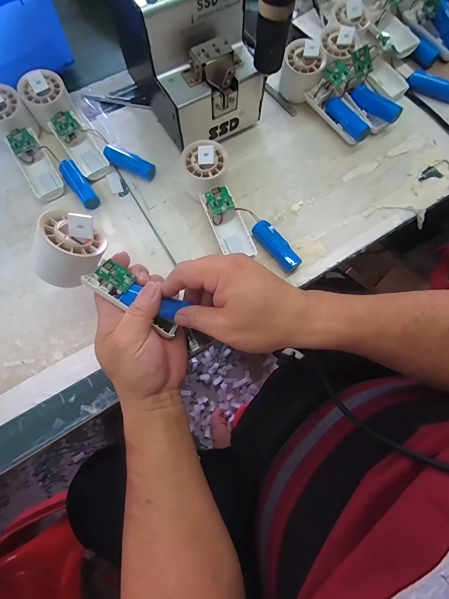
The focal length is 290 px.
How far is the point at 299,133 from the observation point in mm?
428

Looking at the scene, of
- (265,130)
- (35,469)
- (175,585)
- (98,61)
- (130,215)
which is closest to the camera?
(175,585)

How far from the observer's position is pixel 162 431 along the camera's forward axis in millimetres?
274

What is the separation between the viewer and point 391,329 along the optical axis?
0.249 meters

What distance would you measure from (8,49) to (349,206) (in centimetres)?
50.8

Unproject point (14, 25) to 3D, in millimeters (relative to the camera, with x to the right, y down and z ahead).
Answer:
(-276, -360, 387)

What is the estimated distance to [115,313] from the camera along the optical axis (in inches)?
11.19

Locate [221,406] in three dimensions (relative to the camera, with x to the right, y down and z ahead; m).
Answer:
(-0.010, 0.359, 0.987)

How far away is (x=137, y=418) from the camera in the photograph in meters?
0.275

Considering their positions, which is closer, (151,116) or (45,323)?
(45,323)

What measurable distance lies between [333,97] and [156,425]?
0.480m

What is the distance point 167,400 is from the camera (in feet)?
0.947

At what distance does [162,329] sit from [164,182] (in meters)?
0.222

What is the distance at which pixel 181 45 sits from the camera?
0.342 metres

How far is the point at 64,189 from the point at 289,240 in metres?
0.306

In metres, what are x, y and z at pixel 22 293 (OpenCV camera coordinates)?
(-0.247, -0.007, 0.360)

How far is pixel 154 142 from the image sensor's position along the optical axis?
1.396ft

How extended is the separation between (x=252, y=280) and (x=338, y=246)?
0.190 m

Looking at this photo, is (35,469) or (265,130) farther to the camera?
(35,469)

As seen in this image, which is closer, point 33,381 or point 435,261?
point 33,381

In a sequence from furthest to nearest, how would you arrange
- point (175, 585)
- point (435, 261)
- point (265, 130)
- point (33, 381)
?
point (435, 261) → point (265, 130) → point (33, 381) → point (175, 585)

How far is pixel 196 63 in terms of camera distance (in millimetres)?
338

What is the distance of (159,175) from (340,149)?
259mm
